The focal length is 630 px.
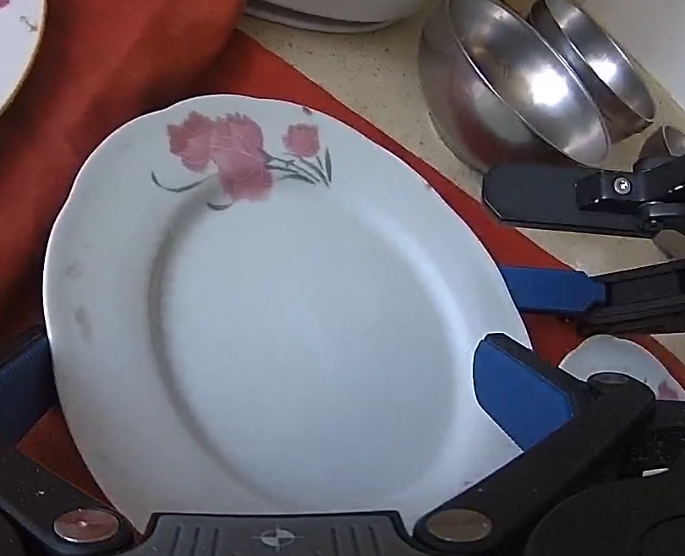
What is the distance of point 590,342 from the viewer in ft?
0.91

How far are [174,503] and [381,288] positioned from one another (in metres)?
0.11

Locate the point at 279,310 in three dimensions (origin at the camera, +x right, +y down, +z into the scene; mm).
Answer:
(-19, 10, 192)

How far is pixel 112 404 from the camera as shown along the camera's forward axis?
5.48 inches

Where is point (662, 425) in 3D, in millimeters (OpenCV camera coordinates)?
(53, 25, 93)

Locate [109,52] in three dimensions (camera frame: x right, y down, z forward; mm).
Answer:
(-73, -70, 182)

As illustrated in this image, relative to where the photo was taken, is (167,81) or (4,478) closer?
(4,478)

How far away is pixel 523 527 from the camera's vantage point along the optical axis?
0.07m

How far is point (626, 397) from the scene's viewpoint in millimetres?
94

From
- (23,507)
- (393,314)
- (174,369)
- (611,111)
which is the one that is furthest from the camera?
(611,111)

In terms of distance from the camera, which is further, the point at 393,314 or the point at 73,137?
the point at 393,314

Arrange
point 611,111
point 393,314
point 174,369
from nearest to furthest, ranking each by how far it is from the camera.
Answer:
point 174,369 → point 393,314 → point 611,111

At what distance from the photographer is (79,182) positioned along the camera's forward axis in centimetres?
15.9

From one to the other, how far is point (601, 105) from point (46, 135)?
0.32 meters

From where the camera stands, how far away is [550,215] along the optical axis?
0.23 metres

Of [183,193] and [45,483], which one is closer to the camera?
[45,483]

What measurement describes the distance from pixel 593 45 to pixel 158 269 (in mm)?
373

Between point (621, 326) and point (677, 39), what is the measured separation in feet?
1.21

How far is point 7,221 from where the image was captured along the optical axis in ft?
0.48

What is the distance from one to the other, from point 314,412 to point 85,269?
0.249 feet

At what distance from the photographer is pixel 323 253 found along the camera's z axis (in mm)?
213

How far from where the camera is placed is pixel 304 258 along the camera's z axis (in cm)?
20.7

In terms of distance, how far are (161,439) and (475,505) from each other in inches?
3.76
